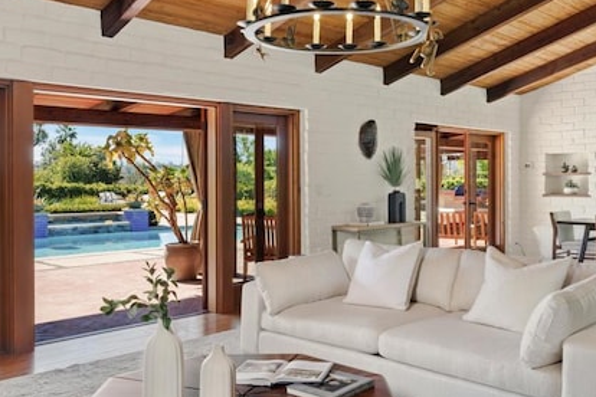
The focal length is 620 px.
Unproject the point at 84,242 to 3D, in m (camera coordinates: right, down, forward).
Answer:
(-4.25, 0.87, 12.30)

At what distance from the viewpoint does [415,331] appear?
131 inches

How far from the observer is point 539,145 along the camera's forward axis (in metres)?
9.27

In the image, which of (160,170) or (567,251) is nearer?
(567,251)

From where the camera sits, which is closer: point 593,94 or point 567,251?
point 567,251

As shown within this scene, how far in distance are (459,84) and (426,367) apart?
540 cm

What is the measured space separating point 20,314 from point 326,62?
373 centimetres

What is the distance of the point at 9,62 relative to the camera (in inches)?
168

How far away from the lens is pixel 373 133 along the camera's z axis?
7025 millimetres

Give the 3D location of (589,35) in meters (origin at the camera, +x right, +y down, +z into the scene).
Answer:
(3.51, -1.97, 7.41)

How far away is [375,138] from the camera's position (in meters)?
7.04

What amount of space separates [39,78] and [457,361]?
3417mm

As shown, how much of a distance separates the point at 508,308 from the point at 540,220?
650 centimetres

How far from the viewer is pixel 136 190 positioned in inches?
523

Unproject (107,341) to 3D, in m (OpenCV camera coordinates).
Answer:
(-1.48, 1.11, 4.82)

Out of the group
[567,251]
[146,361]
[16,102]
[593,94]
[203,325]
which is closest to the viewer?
[146,361]

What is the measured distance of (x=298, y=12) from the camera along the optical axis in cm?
232

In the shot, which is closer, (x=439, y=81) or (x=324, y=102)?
(x=324, y=102)

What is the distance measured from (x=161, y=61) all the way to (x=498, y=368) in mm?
3619

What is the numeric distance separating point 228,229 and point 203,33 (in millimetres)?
1787

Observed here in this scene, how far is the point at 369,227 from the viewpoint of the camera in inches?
255

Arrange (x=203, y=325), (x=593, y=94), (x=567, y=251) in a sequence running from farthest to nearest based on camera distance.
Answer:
(x=593, y=94) → (x=567, y=251) → (x=203, y=325)

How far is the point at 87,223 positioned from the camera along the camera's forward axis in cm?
1283
